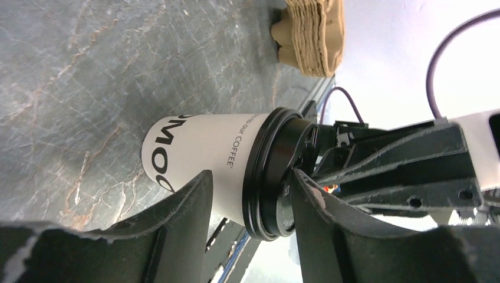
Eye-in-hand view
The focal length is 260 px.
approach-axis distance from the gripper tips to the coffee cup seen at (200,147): 1.0 inches
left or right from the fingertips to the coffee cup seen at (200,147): Left
